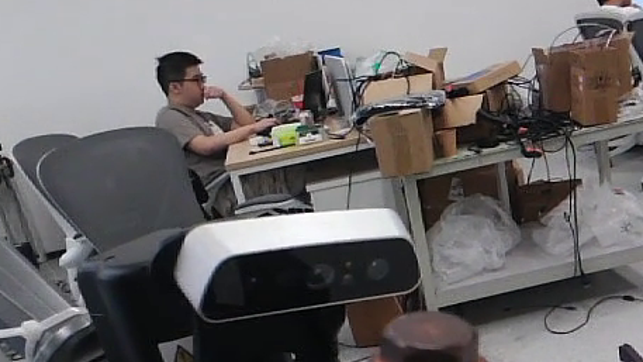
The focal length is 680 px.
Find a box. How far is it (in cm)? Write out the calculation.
Location: (404, 134)
Edge pixels: (399, 112), (407, 173)
Apparent size = sqrt((407 - 399)^2 + (173 - 112)^2) = 62 px
Physical size ≈ 19.7 cm
Depth = focal length * physical size / apparent size = 680 * 19.7 / 62 = 216.1 cm
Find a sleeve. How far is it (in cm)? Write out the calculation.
Location: (179, 121)
Edge pixels: (161, 113), (192, 137)
Apparent size = sqrt((192 - 161)^2 + (137 - 113)^2) = 39 px
Physical size ≈ 20.1 cm
Depth = focal length * physical size / apparent size = 680 * 20.1 / 39 = 350.5 cm
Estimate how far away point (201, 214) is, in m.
2.486
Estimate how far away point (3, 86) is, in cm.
363.5
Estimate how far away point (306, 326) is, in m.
0.211
